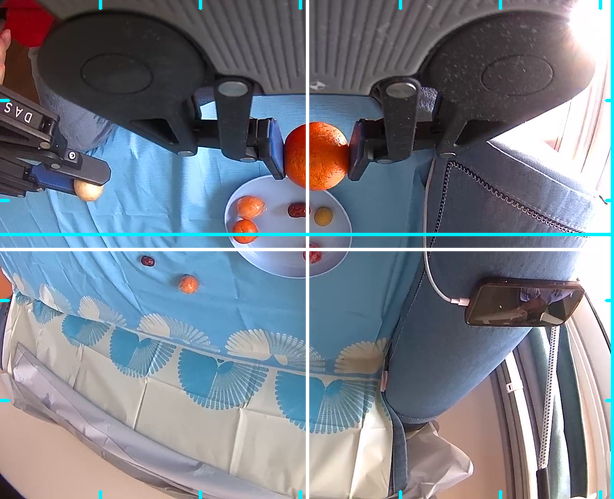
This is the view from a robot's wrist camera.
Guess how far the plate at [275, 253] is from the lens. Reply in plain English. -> 47.1 cm, roughly.
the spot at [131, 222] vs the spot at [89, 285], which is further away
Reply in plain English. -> The farther one is the spot at [89, 285].
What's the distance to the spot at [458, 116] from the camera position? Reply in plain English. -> 6.7 cm.
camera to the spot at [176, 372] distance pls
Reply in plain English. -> About 68.7 cm from the camera.
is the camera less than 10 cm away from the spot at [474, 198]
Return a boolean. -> False
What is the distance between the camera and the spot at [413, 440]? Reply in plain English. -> 59.5 cm.
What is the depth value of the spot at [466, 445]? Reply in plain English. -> The camera is 66.4 cm from the spot at [466, 445].
